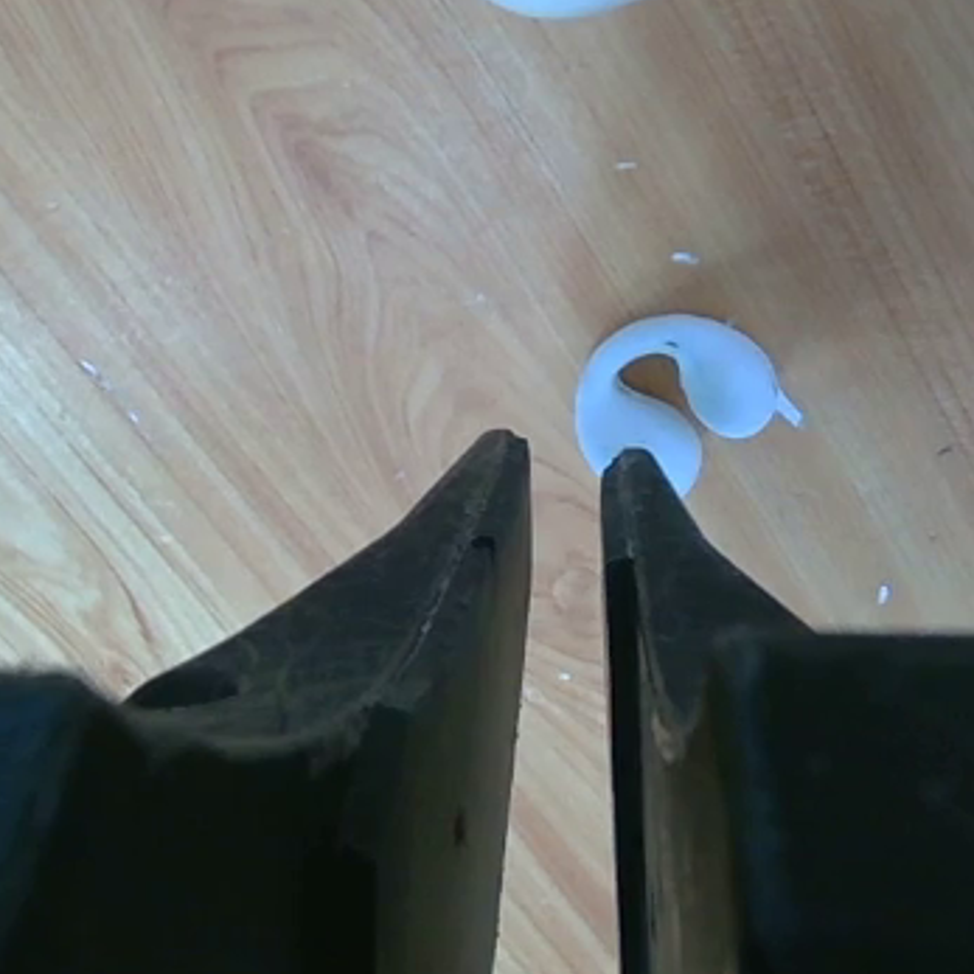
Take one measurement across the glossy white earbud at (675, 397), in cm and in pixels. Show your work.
Physical size ≈ 3.0 cm
Edge pixels: (584, 455), (760, 345)
Apparent size = sqrt((760 - 584)^2 + (455 - 345)^2) = 208 px
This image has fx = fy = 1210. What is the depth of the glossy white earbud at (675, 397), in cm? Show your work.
Distance from the camera = focal length * physical size / apparent size = 1210 * 3.0 / 208 = 17.5 cm
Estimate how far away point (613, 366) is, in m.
0.166
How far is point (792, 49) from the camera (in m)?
0.141
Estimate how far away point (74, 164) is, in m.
0.164
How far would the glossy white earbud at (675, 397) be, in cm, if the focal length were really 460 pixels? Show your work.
Distance from the camera = focal length * physical size / apparent size = 460 * 3.0 / 208 = 6.6 cm
